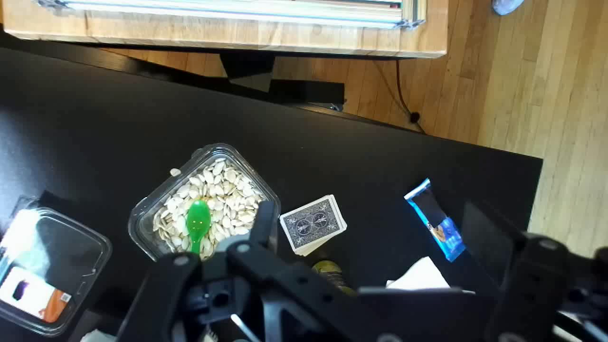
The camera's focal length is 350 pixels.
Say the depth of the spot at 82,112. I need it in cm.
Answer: 51.1 centimeters
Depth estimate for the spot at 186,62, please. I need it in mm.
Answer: 1247 millimeters
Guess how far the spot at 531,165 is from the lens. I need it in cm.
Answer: 61.3 centimeters
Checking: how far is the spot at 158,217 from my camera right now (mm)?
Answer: 503 millimeters
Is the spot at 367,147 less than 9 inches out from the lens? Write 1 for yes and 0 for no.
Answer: 0
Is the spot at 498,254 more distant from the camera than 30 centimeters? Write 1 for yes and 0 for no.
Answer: 0
